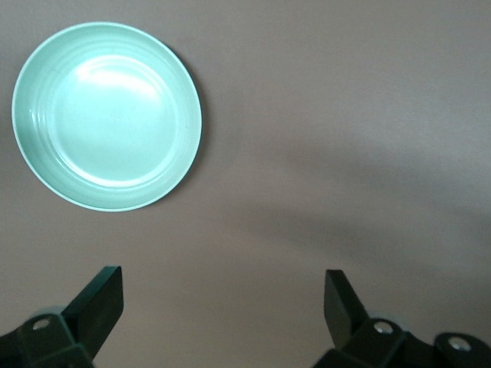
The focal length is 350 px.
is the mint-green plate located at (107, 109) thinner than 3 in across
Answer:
nope
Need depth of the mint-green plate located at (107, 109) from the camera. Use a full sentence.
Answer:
Relative to the camera, the mint-green plate located at (107, 109) sits at a depth of 14.9 in.
